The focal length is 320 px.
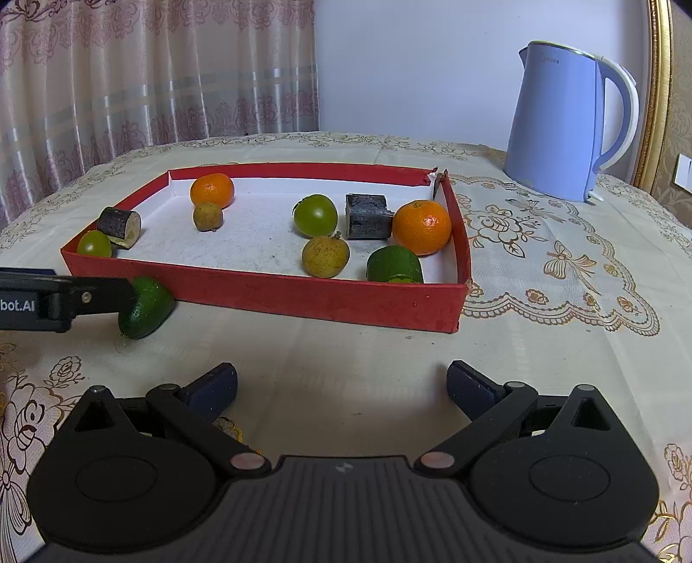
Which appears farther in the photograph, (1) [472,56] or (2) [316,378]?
(1) [472,56]

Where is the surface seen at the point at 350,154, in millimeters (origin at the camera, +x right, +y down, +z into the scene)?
(13, -208, 479)

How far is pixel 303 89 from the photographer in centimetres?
119.7

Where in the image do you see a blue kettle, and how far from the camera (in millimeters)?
(562, 126), 331 millimeters

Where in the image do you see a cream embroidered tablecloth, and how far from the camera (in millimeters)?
[562,282], 220 millimeters

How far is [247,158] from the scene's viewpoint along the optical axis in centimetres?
48.2

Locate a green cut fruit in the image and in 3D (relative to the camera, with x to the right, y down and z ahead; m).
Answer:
[394,265], at (0.029, -0.013, 0.181)

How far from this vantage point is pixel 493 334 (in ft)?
0.589

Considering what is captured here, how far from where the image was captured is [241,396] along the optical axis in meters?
0.148

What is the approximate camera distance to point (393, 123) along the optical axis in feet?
3.642

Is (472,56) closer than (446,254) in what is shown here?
No

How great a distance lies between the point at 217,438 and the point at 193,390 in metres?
0.036

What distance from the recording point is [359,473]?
0.053m

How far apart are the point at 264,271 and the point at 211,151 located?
1.437 feet

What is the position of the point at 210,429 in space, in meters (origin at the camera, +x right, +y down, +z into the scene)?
(-0.031, 0.033, 0.067)

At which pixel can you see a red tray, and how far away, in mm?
(303,299), 177 mm

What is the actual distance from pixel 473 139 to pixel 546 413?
1.125m

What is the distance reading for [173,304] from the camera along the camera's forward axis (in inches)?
7.49

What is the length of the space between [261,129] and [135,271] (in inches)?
46.22

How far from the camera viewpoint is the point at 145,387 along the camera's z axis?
14.6cm

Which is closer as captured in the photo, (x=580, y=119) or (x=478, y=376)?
(x=478, y=376)
